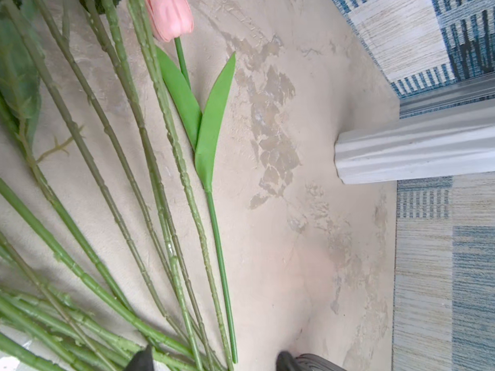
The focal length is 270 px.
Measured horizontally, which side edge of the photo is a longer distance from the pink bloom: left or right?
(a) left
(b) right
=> b
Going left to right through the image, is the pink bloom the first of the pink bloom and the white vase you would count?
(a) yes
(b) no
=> a
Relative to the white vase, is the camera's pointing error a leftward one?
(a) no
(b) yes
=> b
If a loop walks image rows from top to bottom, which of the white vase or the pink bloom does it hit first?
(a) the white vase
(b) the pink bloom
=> b
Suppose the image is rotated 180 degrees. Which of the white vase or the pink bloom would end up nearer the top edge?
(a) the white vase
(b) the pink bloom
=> a
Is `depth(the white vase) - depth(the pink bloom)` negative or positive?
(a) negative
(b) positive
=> b
